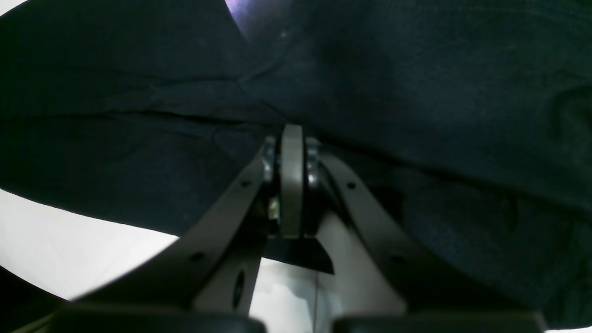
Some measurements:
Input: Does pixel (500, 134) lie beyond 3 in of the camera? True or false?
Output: true
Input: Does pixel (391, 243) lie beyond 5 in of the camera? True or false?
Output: false
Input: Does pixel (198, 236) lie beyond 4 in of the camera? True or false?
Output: false
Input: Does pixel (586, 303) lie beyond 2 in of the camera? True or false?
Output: true
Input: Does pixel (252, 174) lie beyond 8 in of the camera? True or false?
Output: false
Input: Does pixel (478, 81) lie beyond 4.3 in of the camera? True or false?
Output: true
